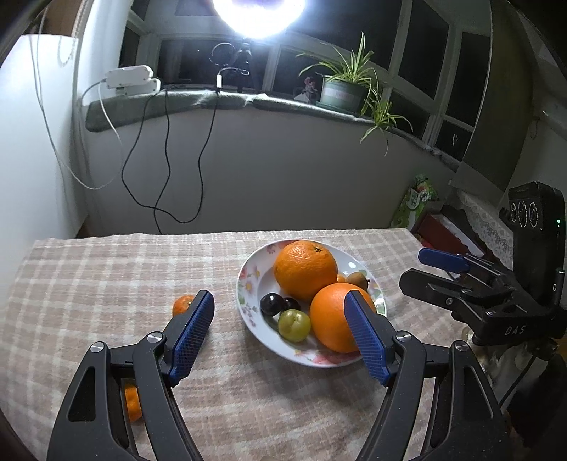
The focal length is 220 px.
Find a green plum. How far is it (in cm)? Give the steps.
Position in the image: (294, 324)
Opposite edges: (278, 318), (309, 332)
Apparent size = sqrt((309 - 278)^2 + (332 - 318)^2) = 34 px
Physical size ≈ 3.2 cm
Distance = focal length * physical size / apparent size = 220 * 3.2 / 34 = 20.7 cm
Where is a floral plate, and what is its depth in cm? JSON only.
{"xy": [257, 281], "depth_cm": 24.5}
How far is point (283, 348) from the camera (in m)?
0.18
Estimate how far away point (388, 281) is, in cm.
31.7
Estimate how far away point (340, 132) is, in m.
0.57
